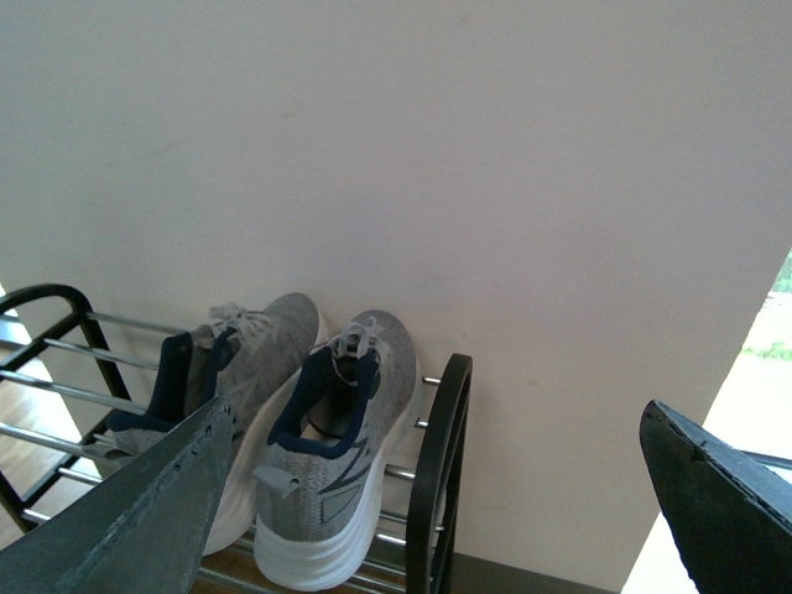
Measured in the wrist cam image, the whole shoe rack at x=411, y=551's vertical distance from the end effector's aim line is 0.264 meters down.
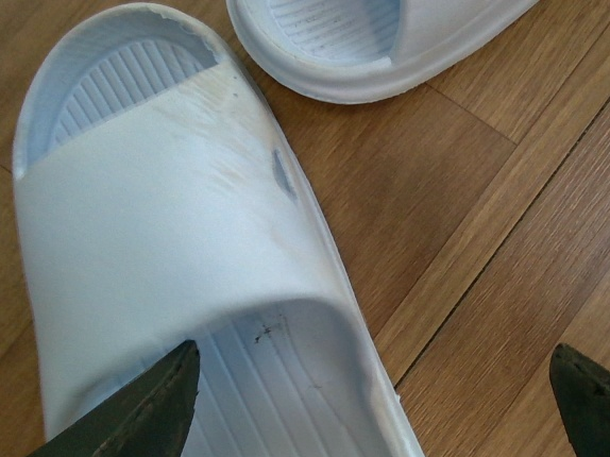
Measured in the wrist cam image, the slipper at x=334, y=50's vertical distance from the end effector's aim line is 0.059 meters up.
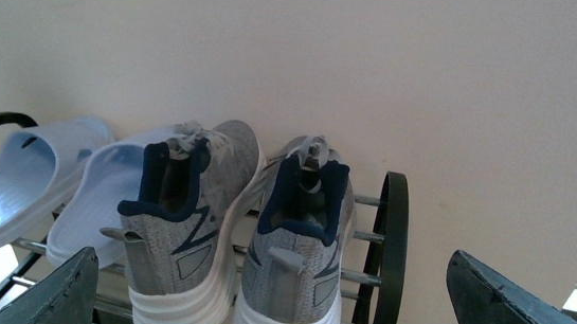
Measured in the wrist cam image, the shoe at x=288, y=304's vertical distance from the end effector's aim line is 0.149 meters down.
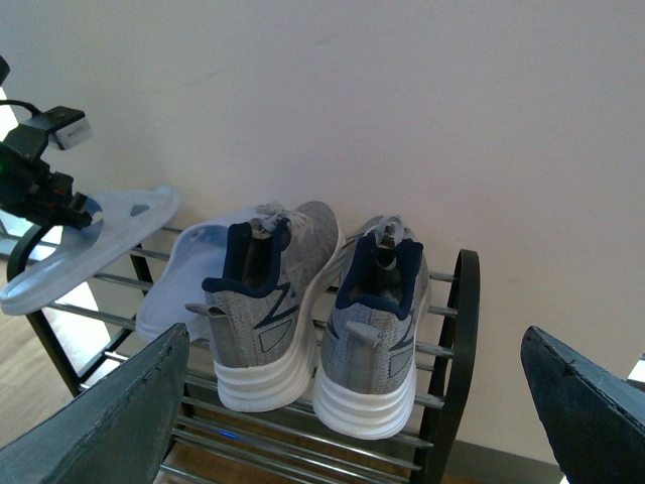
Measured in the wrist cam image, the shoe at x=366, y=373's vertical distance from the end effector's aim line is 0.145 meters down.
